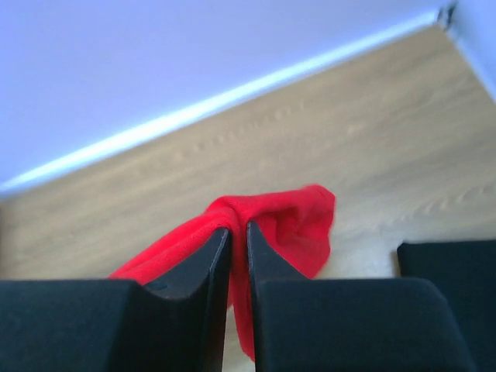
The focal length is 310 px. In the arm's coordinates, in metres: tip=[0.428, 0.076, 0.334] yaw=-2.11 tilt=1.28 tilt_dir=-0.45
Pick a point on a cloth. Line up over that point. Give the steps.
Cloth: pixel (293, 218)
Where the gripper would land: (237, 227)
Offset right in the picture ≈ 0.022 m
Offset up in the picture ≈ 0.012 m
Picture right, in the arm's axes = (cos(yaw), sin(yaw)) = (cos(-2.11), sin(-2.11)) = (-0.513, -0.858)
Picture up, in the arm's axes = (-sin(yaw), cos(yaw)) = (0.858, -0.513)
Move = offset right × picture right + offset up × picture up = 0.022 × (-0.513, -0.858) + 0.012 × (0.858, -0.513) = (-0.001, -0.025) m
Target = tip + move = (0.428, 0.076) + (-0.001, -0.025) = (0.427, 0.051) m
Length of the move = √((-0.001)² + (-0.025)²) = 0.025 m
Lined up before the move (within 0.02 m)? 0.025 ≥ 0.02, so no
